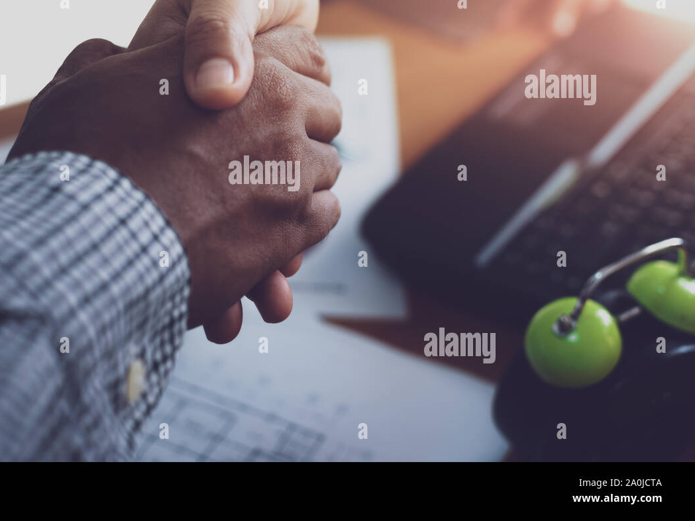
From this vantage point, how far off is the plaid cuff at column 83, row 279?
379 millimetres
